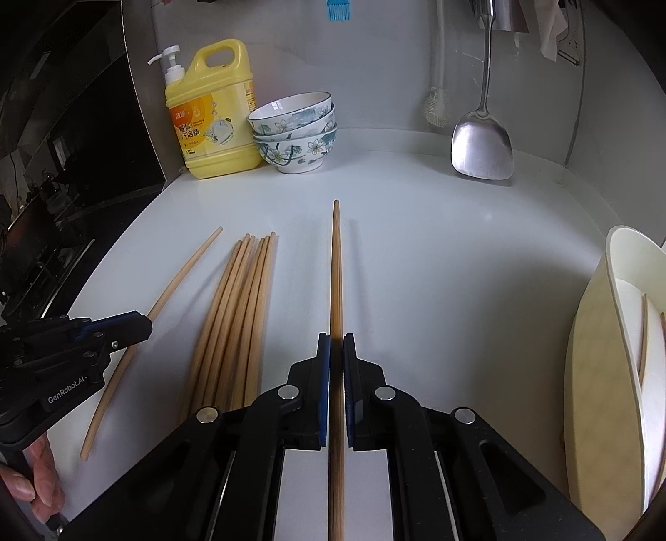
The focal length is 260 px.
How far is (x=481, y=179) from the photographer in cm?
30.6

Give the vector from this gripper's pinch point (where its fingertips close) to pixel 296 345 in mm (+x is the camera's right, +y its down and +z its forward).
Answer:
(-26, 4, 35)

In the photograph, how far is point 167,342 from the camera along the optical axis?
0.168 m

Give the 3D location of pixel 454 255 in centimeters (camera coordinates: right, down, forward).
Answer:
(10.6, -2.5, 20.8)

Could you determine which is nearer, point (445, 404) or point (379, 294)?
point (445, 404)

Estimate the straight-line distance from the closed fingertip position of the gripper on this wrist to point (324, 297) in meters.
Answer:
0.065

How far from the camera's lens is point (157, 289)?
20.8 cm

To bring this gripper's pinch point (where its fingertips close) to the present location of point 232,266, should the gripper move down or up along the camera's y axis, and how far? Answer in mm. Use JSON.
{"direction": "up", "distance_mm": 52}

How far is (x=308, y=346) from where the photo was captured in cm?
16.2

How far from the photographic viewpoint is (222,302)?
0.187 meters

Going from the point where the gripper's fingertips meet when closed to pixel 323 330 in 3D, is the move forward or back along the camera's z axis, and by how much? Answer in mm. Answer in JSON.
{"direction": "forward", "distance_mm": 40}

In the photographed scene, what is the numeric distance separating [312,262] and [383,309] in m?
0.073

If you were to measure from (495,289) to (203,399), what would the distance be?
23.0 centimetres

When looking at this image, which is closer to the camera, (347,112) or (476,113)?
(476,113)

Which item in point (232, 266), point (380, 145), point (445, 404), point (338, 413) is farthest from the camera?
point (380, 145)

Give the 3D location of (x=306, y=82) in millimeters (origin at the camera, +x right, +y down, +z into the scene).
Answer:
(-42, -311, 304)

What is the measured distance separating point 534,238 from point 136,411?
406mm

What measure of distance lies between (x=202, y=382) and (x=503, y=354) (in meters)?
0.204

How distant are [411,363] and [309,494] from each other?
0.100 m

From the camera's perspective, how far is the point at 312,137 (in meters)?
0.279

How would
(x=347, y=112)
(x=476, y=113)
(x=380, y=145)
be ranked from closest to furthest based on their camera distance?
(x=476, y=113) → (x=347, y=112) → (x=380, y=145)

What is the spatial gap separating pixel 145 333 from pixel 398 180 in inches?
12.41

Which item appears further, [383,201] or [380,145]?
[380,145]

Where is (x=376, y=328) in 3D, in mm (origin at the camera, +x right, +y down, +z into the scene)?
(28, 30, 168)

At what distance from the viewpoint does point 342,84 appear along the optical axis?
301 millimetres

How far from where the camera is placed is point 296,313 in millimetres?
181

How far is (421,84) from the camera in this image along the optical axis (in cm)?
28.0
